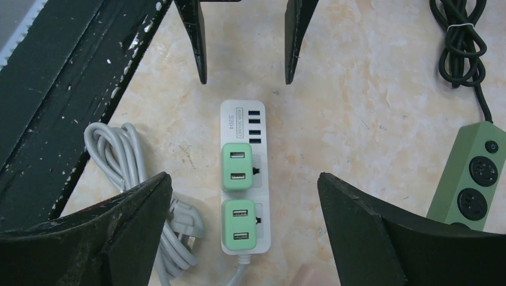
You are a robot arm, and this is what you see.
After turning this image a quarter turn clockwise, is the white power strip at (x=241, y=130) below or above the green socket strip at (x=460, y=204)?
above
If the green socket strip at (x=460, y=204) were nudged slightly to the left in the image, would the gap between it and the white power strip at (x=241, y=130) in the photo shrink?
yes
